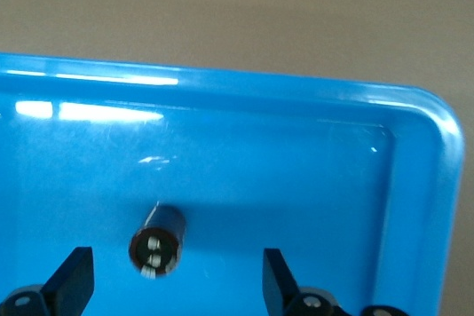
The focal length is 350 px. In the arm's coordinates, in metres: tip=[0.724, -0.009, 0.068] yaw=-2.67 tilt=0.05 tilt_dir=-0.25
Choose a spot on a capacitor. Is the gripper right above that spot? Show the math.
Capacitor: pixel (155, 247)
Spot straight below the gripper: (182, 251)
Error right in the picture ≈ -0.014 m
Error up in the picture ≈ 0.003 m
Picture right, in the arm's axes = (cos(yaw), sin(yaw)) = (cos(-2.67), sin(-2.67)) = (-0.891, -0.454)
Picture up, in the arm's axes = (-sin(yaw), cos(yaw)) = (0.454, -0.891)
Move = error right * picture right + error up * picture up = -0.014 * (-0.891, -0.454) + 0.003 * (0.454, -0.891) = (0.014, 0.004) m
Target = tip + move = (0.724, -0.009) + (0.014, 0.004) = (0.738, -0.005) m
Length of the move = sqrt(0.014^2 + 0.004^2) = 0.015 m
Lined up (within 0.02 m)? 0.015 < 0.02, so yes
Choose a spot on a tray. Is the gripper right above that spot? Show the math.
Tray: pixel (47, 155)
Spot straight below the gripper: (182, 251)
Error right in the picture ≈ -0.097 m
Error up in the picture ≈ 0.050 m
Picture right, in the arm's axes = (cos(yaw), sin(yaw)) = (cos(-2.67), sin(-2.67)) = (-0.891, -0.454)
Picture up, in the arm's axes = (-sin(yaw), cos(yaw)) = (0.454, -0.891)
Move = error right * picture right + error up * picture up = -0.097 * (-0.891, -0.454) + 0.050 * (0.454, -0.891) = (0.109, -0.001) m
Target = tip + move = (0.724, -0.009) + (0.109, -0.001) = (0.833, -0.010) m
Length of the move = sqrt(0.109^2 + (-0.001)^2) = 0.109 m
Lined up (within 0.02 m)? 0.109 >= 0.02, so no
